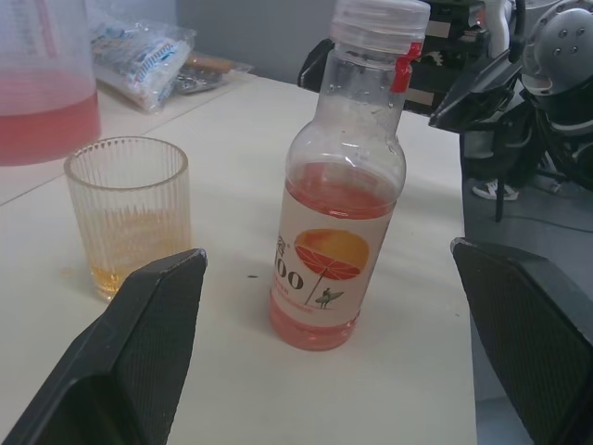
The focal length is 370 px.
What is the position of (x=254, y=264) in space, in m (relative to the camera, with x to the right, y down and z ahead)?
(-0.032, 0.034, 0.293)

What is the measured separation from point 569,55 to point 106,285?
36.1 cm

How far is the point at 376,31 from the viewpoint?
151 mm

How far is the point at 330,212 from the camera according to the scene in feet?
0.600

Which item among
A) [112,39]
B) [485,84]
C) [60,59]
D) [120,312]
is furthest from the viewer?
[112,39]

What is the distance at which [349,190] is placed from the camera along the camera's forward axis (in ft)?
0.585

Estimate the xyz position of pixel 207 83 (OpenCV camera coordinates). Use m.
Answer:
(-0.144, -0.225, 0.597)

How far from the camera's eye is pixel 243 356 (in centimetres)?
22.3

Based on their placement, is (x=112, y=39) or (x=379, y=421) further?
(x=112, y=39)

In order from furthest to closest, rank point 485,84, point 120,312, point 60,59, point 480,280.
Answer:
point 60,59
point 485,84
point 480,280
point 120,312

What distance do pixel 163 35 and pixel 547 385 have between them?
0.593 metres

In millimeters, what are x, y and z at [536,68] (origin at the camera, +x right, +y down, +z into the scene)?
(183, -116, 273)

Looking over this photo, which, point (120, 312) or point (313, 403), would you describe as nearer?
point (120, 312)

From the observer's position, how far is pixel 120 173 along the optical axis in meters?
0.245

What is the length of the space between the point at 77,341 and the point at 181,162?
18.9 cm

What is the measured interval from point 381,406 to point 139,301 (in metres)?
0.188

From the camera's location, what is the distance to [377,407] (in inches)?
8.23

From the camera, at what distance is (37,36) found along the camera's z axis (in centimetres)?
32.5

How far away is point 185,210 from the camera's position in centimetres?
23.4

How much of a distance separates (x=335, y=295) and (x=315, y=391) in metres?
0.058

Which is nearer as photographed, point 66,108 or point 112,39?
point 66,108

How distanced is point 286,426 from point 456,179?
0.389 metres

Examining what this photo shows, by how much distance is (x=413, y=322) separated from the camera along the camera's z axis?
0.266 meters
